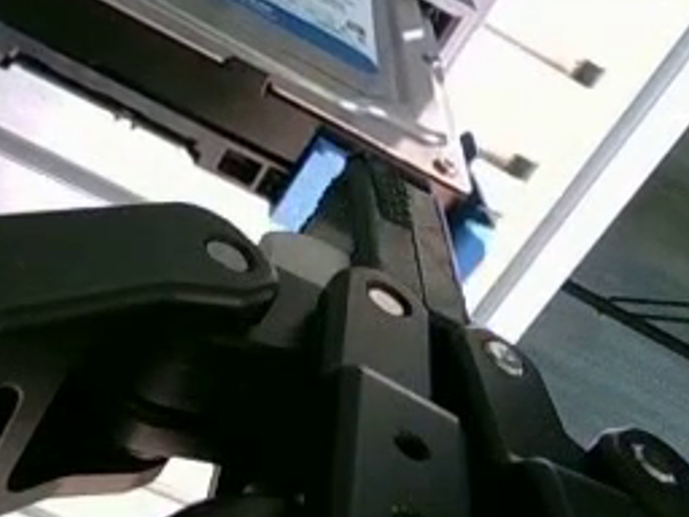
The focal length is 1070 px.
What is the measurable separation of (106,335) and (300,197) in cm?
11.2

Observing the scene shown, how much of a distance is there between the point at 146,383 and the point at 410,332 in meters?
0.030

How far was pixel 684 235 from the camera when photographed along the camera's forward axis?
1345mm

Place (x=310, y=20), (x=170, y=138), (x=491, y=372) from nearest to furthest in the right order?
(x=491, y=372)
(x=170, y=138)
(x=310, y=20)

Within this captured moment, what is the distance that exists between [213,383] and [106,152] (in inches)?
11.01

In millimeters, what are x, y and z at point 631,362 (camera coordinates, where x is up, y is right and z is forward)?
(-142, 388, 1458)

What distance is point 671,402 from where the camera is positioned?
4.915 ft

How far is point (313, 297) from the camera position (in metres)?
0.125

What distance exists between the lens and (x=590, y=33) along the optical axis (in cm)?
35.8

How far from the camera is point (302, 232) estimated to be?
15.0 centimetres

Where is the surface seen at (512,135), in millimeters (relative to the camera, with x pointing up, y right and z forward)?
(42, 58, 376)

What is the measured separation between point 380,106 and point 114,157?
0.181m

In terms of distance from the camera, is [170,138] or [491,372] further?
[170,138]

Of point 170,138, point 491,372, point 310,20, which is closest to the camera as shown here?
point 491,372

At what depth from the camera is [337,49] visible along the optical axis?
230 mm

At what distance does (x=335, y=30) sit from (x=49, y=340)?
160 millimetres

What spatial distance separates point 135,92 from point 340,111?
0.128 feet

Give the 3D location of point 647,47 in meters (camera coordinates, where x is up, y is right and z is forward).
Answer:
(0.070, 0.100, 0.360)

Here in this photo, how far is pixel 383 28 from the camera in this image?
0.863 ft

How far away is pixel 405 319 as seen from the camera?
0.395 feet

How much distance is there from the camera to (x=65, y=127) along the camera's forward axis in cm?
37.0
